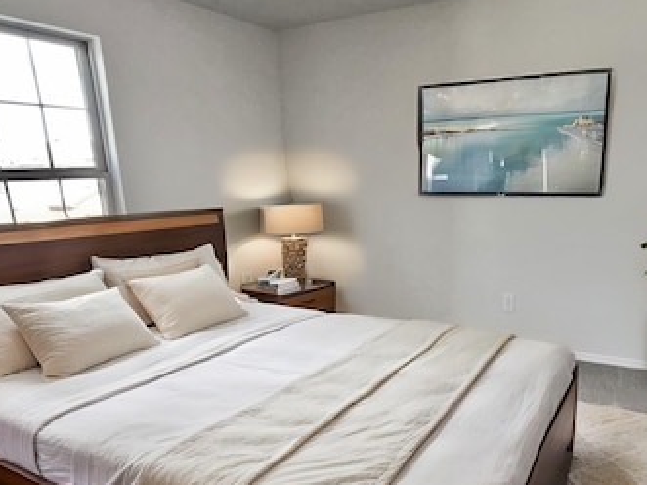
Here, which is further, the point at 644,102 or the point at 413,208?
the point at 413,208

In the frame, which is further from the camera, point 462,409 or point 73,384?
point 73,384

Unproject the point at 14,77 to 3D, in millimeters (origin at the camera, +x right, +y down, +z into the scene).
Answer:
(-1644, -866, 3168)

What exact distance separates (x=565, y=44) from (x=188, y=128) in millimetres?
2611

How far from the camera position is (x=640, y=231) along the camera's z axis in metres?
3.24

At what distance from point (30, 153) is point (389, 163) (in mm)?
2382

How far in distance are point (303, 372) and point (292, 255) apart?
82.7 inches

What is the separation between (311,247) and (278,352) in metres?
2.32

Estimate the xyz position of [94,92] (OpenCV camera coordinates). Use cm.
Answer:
(-136, -88, 349)

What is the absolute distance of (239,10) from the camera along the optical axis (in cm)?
409

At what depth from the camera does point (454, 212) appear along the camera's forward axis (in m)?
3.94

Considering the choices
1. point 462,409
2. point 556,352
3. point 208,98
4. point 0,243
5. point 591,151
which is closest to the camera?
point 462,409

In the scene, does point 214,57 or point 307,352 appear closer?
point 307,352

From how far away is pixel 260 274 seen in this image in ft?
14.7

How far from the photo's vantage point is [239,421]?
172cm

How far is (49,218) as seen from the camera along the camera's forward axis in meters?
3.26

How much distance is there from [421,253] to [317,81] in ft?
5.42

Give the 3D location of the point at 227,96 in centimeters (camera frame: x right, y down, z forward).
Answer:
(-69, -107, 419)

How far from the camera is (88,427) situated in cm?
179

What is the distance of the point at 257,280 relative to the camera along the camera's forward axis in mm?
4251

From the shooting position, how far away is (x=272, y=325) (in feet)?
9.45

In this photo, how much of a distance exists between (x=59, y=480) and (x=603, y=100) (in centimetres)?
353

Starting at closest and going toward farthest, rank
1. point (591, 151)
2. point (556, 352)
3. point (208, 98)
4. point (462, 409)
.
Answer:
1. point (462, 409)
2. point (556, 352)
3. point (591, 151)
4. point (208, 98)
